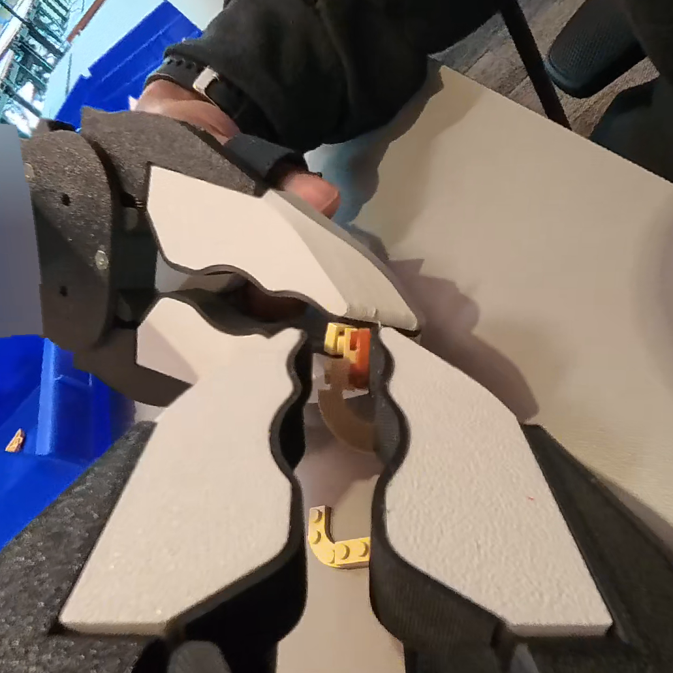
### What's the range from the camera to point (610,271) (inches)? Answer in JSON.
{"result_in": 7.0}

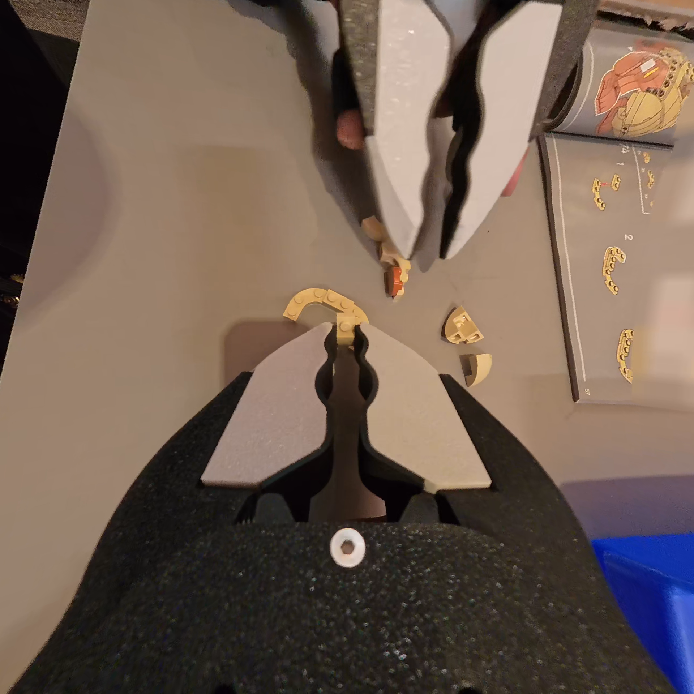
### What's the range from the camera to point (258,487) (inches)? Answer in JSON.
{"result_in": 2.5}

